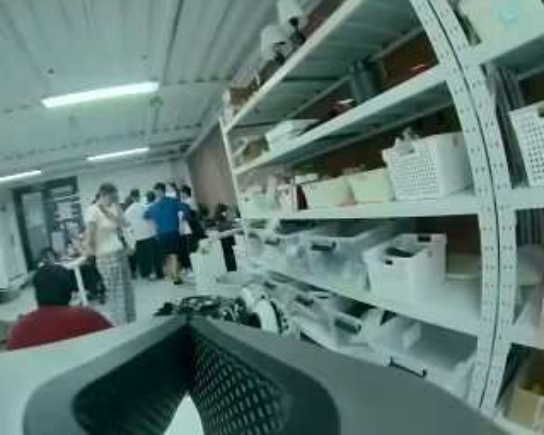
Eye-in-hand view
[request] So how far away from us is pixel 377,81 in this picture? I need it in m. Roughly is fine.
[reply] Its depth is about 1.09 m.
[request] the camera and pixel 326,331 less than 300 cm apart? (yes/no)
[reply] yes
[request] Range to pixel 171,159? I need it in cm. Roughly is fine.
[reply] About 514 cm from the camera.
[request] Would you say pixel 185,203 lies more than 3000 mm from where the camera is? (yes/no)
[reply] yes
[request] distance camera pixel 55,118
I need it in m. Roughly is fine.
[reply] 2.64 m from the camera.
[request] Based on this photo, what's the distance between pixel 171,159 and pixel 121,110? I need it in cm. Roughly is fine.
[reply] Around 197 cm.
